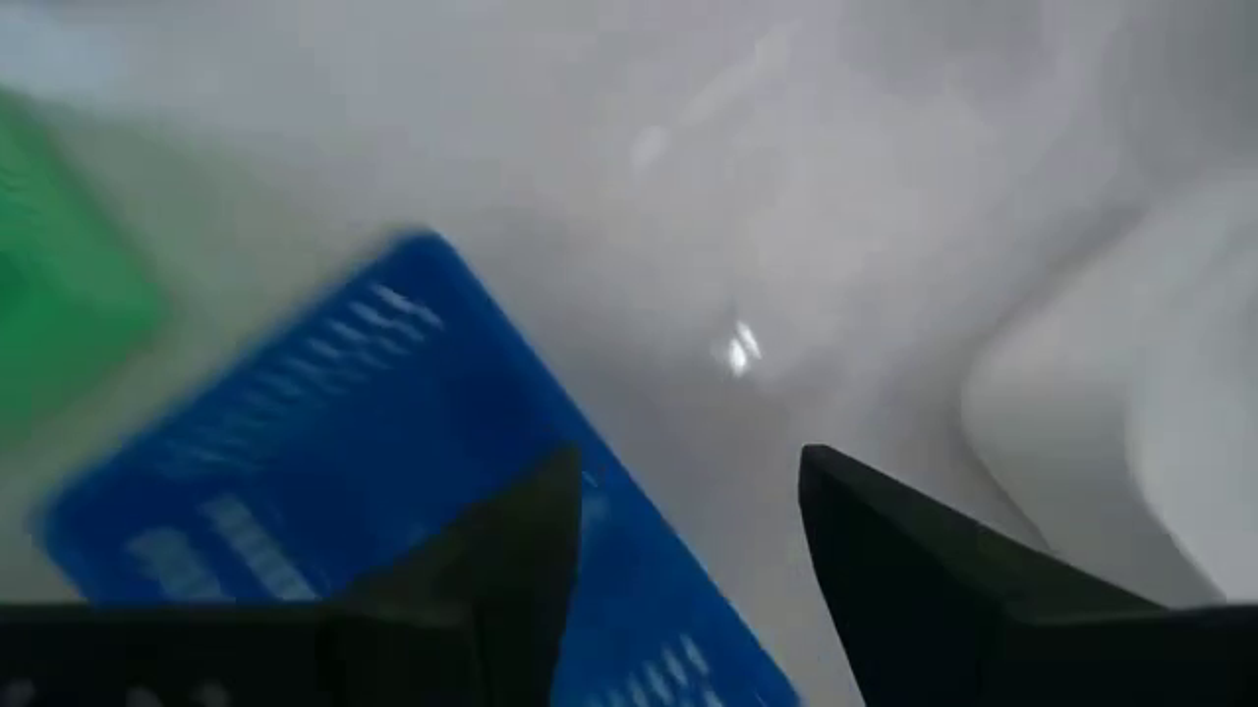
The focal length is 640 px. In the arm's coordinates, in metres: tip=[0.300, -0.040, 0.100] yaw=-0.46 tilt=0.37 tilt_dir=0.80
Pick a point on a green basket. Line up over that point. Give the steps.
Green basket: pixel (81, 301)
Where the gripper would land: (630, 420)
Gap right in the image ≈ -0.160 m
Gap up in the image ≈ 0.035 m
Image right, in the arm's axes = (cos(yaw), sin(yaw)) = (cos(-0.46), sin(-0.46)) = (0.896, -0.444)
Image up, in the arm's axes = (-sin(yaw), cos(yaw)) = (0.444, 0.896)
Move = gap right × image right + gap up × image up = -0.160 × (0.896, -0.444) + 0.035 × (0.444, 0.896) = (-0.128, 0.102) m
Target = tip + move = (0.300, -0.040) + (-0.128, 0.102) = (0.172, 0.062) m
Distance to move = √((-0.128)² + 0.102²) = 0.164 m
Lined up before the move (within 0.02 m)? 0.164 ≥ 0.02, so no
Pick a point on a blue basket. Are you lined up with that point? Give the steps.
Blue basket: pixel (396, 405)
Where the gripper would land: (630, 420)
Gap right in the image ≈ -0.074 m
Gap up in the image ≈ 0.005 m
Image right, in the arm's axes = (cos(yaw), sin(yaw)) = (cos(-0.46), sin(-0.46)) = (0.896, -0.444)
Image up, in the arm's axes = (-sin(yaw), cos(yaw)) = (0.444, 0.896)
Move = gap right × image right + gap up × image up = -0.074 × (0.896, -0.444) + 0.005 × (0.444, 0.896) = (-0.064, 0.037) m
Target = tip + move = (0.300, -0.040) + (-0.064, 0.037) = (0.236, -0.003) m
Distance to move = √((-0.064)² + 0.037²) = 0.074 m
Lined up (within 0.02 m)? 0.074 ≥ 0.02, so no
